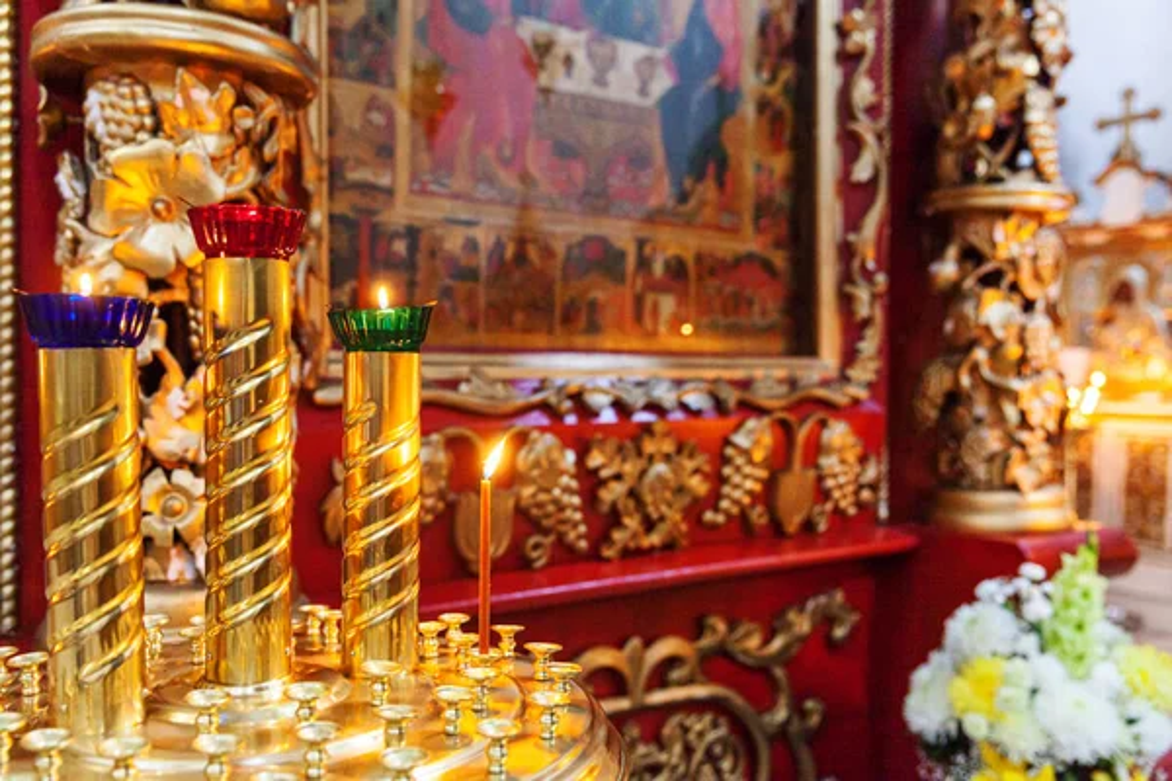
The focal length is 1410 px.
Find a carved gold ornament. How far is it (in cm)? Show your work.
Pixel: (794, 477)
Edges: (721, 483), (878, 467)
Span in pixels = sqrt((878 - 721)**2 + (483 - 467)**2) = 158 px
True span ~ 20.2 cm
Distance = focal length * true span / span in pixels = 1410 * 20.2 / 158 = 180.3 cm
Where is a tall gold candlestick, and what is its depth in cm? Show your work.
Pixel: (249, 440)
Edges: (249, 205), (249, 682)
Span in pixels = 682 - 205 = 477 px
True span ~ 27.4 cm
Distance = focal length * true span / span in pixels = 1410 * 27.4 / 477 = 81.0 cm
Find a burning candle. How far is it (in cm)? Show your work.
Pixel: (487, 545)
Edges: (483, 653), (502, 440)
Span in pixels = sqrt((502 - 483)**2 + (653 - 440)**2) = 214 px
True span ~ 13.6 cm
Distance = focal length * true span / span in pixels = 1410 * 13.6 / 214 = 89.6 cm
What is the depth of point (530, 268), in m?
1.591
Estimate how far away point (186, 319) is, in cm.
111.0
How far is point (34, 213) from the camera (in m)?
1.199
